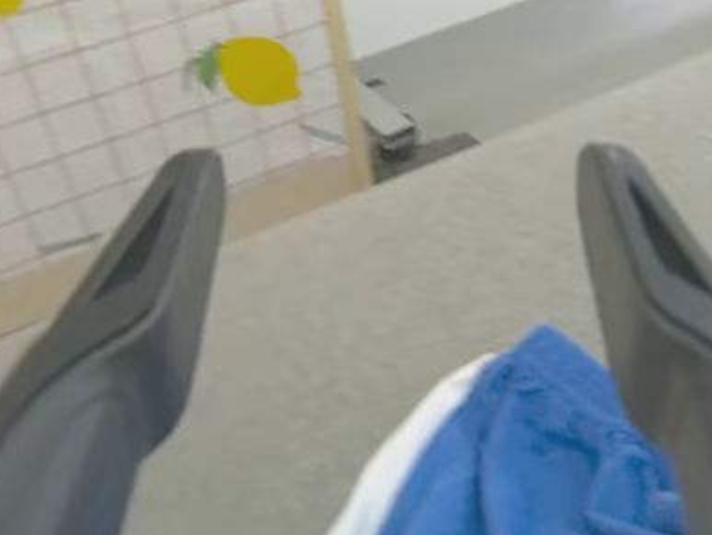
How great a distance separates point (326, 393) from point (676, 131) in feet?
0.75

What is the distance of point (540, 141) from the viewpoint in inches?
18.10

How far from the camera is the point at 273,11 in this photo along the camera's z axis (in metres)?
0.87

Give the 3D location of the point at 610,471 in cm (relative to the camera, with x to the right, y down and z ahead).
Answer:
(6.7, 5.3, 24.8)

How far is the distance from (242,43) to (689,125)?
1.756 feet

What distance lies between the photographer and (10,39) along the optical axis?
0.78m

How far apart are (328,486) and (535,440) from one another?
0.245 feet

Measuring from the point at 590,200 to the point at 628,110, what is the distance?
390mm

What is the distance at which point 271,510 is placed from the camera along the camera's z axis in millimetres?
302

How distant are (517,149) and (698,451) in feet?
1.28

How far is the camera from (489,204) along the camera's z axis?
1.379ft

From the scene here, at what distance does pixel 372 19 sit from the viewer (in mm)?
1097

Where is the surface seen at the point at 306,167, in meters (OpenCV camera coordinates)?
(-0.056, -0.114, 0.987)

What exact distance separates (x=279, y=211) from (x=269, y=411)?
0.68m

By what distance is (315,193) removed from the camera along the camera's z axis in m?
1.01

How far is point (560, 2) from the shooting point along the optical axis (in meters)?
1.30

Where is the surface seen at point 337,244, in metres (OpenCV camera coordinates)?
(-0.009, -0.012, 0.414)

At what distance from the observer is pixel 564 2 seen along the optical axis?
1306 mm
